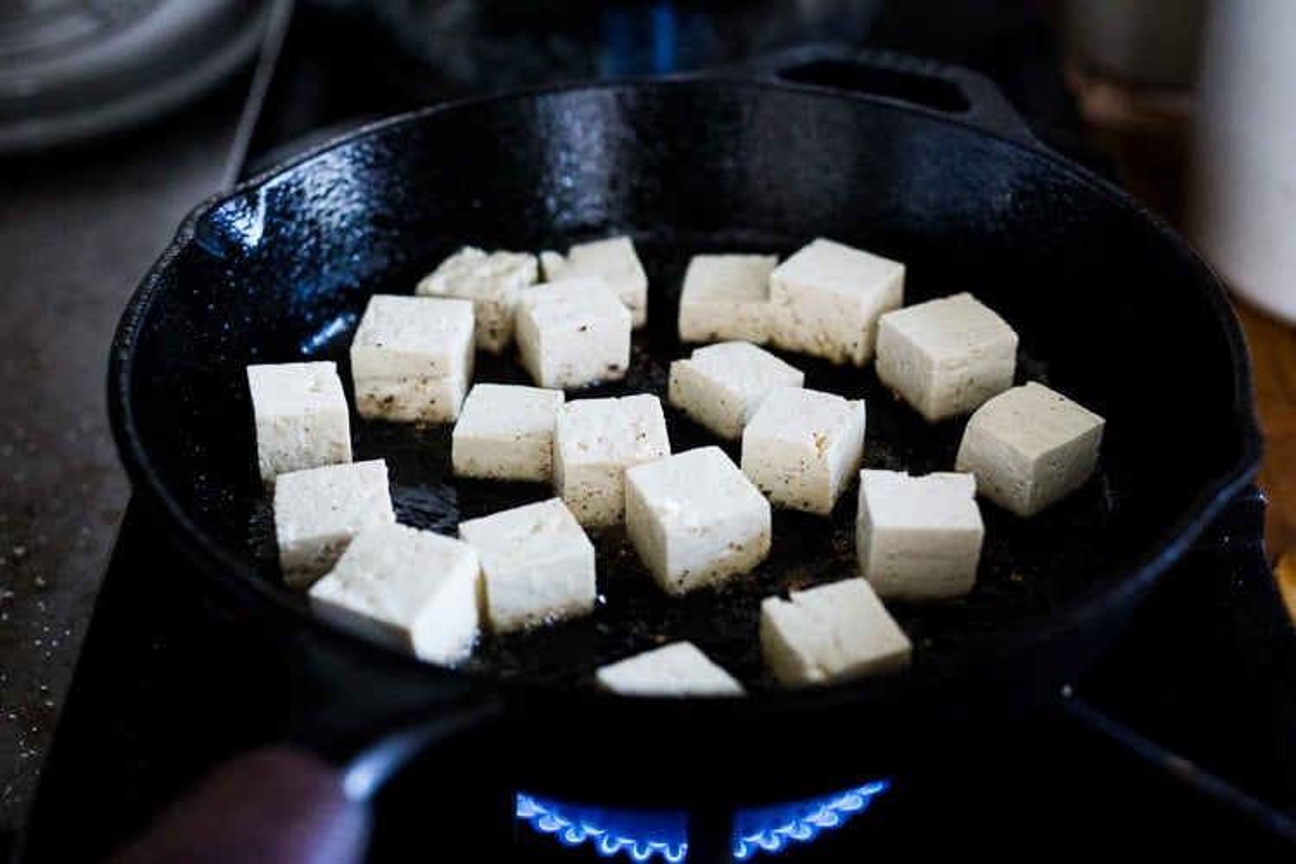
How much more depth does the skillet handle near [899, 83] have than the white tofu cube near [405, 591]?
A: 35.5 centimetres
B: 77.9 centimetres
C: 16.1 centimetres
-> C
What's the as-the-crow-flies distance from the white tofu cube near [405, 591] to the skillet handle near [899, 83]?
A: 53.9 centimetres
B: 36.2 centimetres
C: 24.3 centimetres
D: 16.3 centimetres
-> C
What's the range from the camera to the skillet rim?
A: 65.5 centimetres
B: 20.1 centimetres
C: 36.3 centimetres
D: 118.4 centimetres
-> C
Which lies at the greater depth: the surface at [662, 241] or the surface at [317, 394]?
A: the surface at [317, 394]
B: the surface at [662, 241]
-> B
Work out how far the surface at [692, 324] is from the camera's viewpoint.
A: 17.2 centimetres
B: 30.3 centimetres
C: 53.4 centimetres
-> C
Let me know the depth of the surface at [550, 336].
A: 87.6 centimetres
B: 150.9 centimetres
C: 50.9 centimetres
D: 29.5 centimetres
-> C
